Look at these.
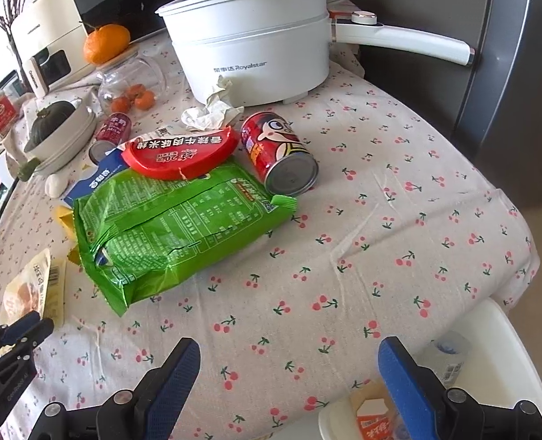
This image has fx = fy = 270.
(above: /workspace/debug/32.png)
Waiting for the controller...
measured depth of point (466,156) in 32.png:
15.1 in
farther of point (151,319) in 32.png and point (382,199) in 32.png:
Point (382,199) in 32.png
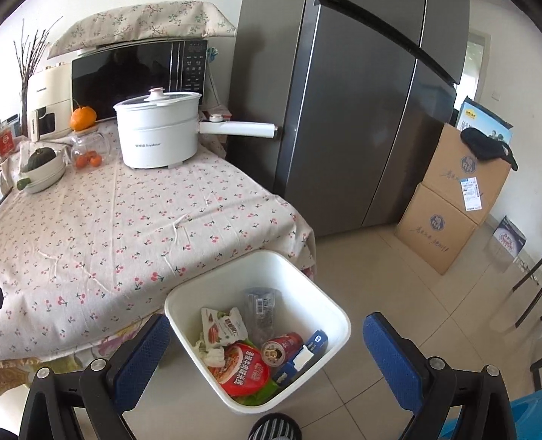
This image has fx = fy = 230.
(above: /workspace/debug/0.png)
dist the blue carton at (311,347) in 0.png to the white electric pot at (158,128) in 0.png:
21.5 in
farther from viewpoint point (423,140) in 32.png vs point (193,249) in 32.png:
Point (423,140) in 32.png
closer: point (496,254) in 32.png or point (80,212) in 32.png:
Point (496,254) in 32.png
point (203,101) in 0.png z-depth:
28.8 in
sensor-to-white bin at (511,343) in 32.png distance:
7.1 in
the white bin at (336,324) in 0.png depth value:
13.2 in
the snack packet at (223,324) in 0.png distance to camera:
15.3 in
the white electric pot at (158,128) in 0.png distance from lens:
18.2 in
